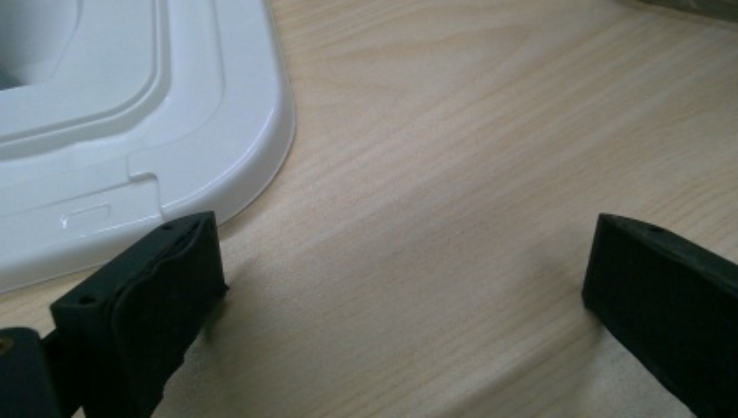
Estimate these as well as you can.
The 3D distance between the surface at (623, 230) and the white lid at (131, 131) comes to 13.0 centimeters.
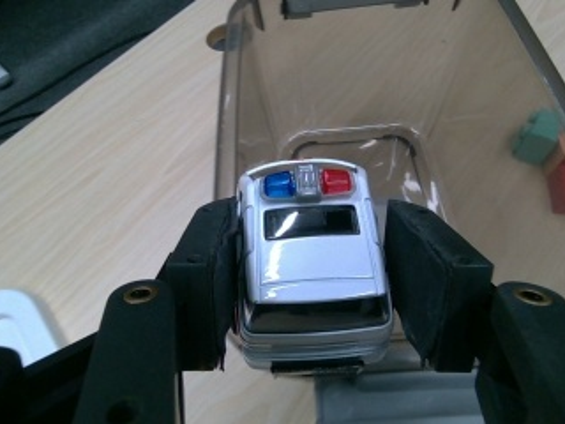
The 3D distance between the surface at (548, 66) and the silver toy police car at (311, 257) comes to 17.8 centimeters.
